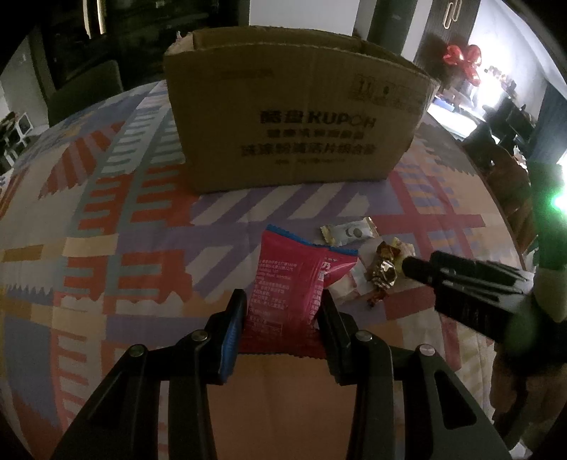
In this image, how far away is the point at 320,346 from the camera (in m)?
0.09

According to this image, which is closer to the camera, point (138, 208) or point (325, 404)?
point (325, 404)

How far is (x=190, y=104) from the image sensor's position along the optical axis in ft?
0.41

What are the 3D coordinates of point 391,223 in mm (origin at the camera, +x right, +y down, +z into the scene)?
(124, -19, 223)

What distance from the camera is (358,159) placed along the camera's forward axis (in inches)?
8.20

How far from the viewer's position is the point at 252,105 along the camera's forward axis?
13.8cm

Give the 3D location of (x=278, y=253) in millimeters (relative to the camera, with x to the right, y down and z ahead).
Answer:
(-1, 7, 115)

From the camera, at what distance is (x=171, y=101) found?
0.12m

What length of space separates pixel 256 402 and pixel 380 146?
10.30 inches

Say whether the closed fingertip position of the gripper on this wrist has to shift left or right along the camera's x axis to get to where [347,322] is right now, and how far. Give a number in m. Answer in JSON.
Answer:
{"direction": "right", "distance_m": 0.030}

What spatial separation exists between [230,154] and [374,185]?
0.18m

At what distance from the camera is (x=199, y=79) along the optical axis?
4.28 inches

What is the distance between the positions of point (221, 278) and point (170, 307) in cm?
5.3

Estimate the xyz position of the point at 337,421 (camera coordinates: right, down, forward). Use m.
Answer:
(0.046, 0.147, 0.127)

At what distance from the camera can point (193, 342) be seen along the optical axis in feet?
0.23

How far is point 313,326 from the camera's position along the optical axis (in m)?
0.10

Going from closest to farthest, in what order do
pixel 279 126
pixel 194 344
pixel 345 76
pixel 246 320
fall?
pixel 194 344
pixel 246 320
pixel 345 76
pixel 279 126

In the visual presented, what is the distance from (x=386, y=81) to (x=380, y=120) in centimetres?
4.2

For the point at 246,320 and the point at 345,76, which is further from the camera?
the point at 345,76

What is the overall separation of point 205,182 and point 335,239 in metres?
0.14

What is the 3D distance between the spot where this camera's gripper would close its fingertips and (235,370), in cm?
7.6

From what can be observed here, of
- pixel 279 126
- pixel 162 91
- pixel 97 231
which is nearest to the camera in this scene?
pixel 279 126

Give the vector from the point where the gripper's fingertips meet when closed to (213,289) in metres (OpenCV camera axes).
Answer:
(-0.057, 0.006, 0.044)

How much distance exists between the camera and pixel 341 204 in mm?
229

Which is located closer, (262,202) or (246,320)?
(246,320)

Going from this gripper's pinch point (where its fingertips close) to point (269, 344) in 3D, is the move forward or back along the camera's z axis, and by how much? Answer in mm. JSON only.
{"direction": "back", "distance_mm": 34}

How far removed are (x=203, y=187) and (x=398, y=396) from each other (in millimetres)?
271
